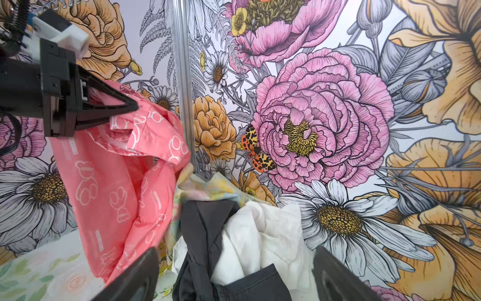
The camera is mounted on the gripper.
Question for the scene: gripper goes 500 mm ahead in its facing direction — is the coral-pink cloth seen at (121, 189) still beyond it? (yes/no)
no

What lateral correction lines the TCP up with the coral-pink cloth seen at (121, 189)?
left by 20.8 cm

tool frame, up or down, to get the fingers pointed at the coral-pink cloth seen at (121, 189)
down

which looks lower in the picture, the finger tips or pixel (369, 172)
the finger tips

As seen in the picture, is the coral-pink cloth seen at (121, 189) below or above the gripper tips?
above

